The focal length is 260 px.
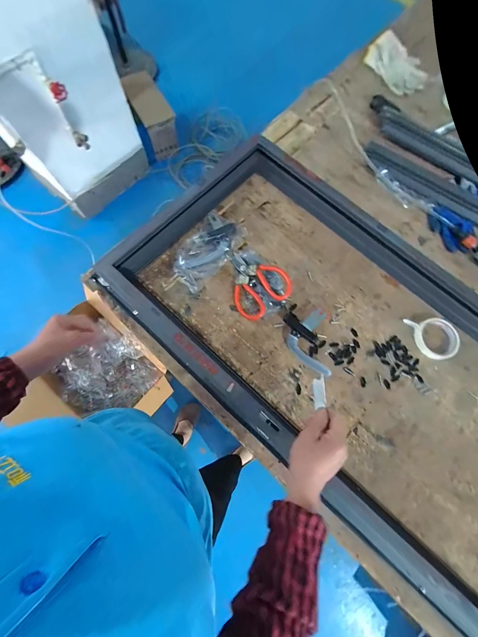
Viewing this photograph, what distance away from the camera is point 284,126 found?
0.757 meters

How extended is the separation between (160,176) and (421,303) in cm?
167.7

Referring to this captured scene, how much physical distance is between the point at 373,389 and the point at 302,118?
78.1 cm

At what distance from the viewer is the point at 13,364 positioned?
1.261ft

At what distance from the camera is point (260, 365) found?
58.1 cm

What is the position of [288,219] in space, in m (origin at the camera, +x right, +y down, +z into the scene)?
(0.127, -0.258, 0.680)

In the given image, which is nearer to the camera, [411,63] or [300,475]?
[300,475]

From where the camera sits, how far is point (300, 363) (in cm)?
57.9

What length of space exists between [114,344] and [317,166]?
103.8cm

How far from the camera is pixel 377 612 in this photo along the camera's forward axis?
112.8 centimetres

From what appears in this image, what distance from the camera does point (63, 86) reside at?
98.9cm

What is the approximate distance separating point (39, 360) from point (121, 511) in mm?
298

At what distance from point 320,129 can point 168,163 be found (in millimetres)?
1211

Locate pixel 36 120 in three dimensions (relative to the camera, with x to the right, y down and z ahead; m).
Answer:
(-0.793, -0.775, 1.027)

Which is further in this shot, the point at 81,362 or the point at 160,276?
the point at 81,362

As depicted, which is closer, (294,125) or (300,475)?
(300,475)

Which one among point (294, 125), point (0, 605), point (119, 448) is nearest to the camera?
point (0, 605)

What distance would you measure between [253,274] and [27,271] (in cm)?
184.4

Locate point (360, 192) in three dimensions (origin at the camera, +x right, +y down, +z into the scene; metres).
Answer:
(0.338, -0.351, 0.730)

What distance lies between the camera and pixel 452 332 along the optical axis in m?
0.588

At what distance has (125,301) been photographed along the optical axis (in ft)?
1.930

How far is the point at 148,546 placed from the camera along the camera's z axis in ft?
0.738

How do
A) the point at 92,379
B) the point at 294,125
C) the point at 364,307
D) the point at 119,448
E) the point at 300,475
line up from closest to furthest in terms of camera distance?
1. the point at 119,448
2. the point at 300,475
3. the point at 364,307
4. the point at 294,125
5. the point at 92,379
